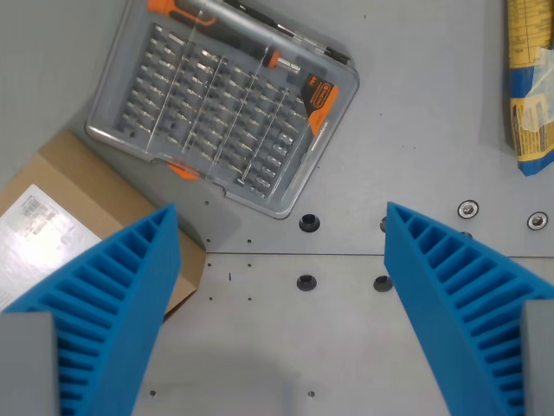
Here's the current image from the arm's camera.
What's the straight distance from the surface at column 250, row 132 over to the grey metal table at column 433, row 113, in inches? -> 5.7 in
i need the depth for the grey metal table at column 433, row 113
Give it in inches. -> 16.2 in
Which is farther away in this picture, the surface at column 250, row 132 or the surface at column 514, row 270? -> the surface at column 250, row 132
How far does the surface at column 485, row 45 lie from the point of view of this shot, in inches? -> 15.4 in
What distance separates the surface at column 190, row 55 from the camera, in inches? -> 14.8 in
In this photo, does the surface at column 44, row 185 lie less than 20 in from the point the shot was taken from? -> yes
